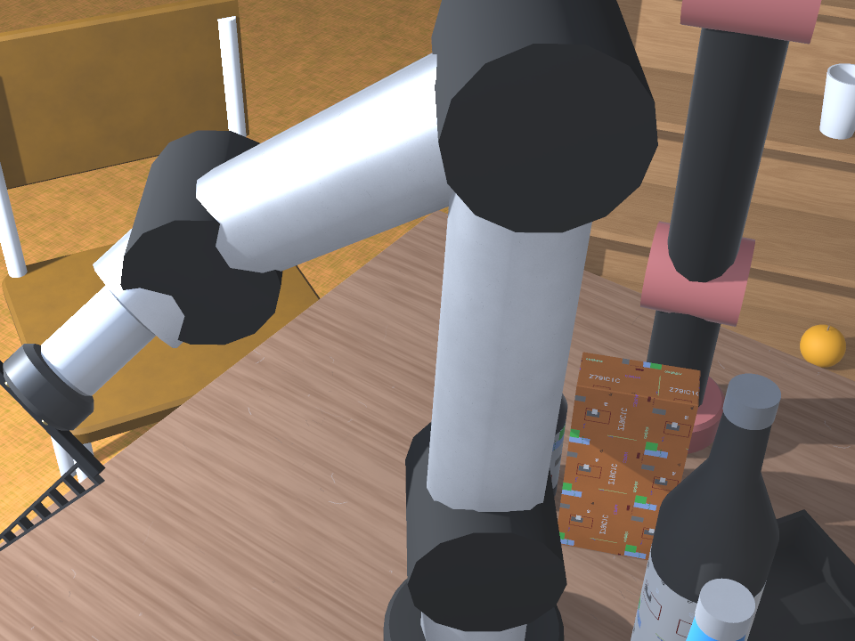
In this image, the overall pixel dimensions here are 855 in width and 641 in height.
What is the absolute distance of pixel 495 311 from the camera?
2.036 feet

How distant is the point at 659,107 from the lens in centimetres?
183.6

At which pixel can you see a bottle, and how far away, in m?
(714, 519), 0.700 m

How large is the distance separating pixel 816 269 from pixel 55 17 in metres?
2.662

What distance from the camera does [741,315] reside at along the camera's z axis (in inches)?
84.34

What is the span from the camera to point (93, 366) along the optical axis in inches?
29.80

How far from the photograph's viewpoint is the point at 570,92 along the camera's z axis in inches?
20.40

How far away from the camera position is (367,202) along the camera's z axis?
63.3cm

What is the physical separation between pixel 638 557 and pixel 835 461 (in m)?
0.227

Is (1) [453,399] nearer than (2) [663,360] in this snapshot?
Yes

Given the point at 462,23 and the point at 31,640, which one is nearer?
the point at 462,23

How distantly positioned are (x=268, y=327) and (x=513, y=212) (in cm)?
121.3

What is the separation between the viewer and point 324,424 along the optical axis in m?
1.065

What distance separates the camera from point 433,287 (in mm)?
1231

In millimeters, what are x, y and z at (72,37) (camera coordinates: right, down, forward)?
(-508, -405, 1650)

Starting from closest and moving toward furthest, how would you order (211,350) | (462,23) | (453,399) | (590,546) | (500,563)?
1. (462,23)
2. (453,399)
3. (500,563)
4. (590,546)
5. (211,350)

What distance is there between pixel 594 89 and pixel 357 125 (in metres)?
0.150

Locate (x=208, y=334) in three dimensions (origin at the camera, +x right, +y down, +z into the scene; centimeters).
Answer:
(-14.5, 0.9, 76.6)
